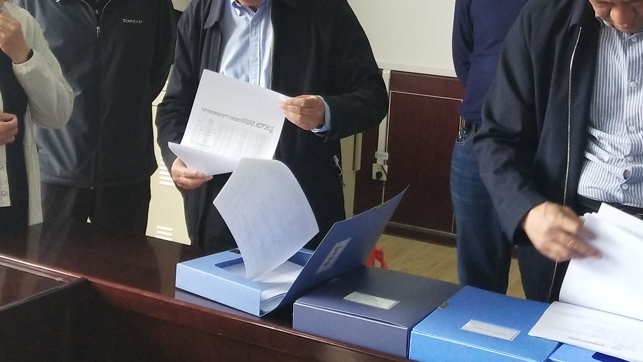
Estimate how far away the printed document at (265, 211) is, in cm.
238.0
